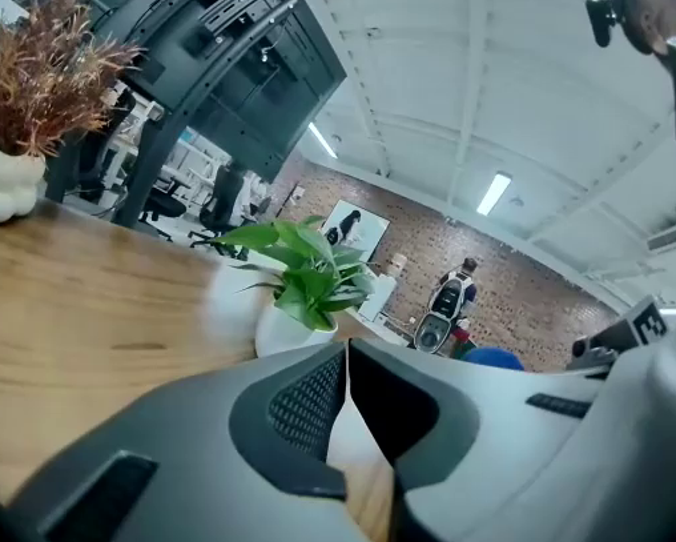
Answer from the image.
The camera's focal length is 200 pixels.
Q1. Please determine whether the spot at pixel (334, 165) is closer to the camera than the pot at (286, 332).
A1. no

Q2. What's the difference between how far the spot at pixel (485, 330) is and how far the spot at pixel (524, 204) is from the camera in meters? No need to be exact.
A2. The spot at pixel (485, 330) sits deeper in the scene than the spot at pixel (524, 204), by 0.8 m.

Q3. Tell me how far it is between the pot at (286, 332) and the spot at pixel (383, 281). In meters, please. No need to be exact.
A3. The straight-line distance between the pot at (286, 332) and the spot at pixel (383, 281) is 3.3 m.

Q4. What's the 3D distance the spot at pixel (228, 325) to the spot at pixel (524, 204) in meters? No need to be exact.
A4. The real-world distance between the spot at pixel (228, 325) and the spot at pixel (524, 204) is approximately 3.8 m.

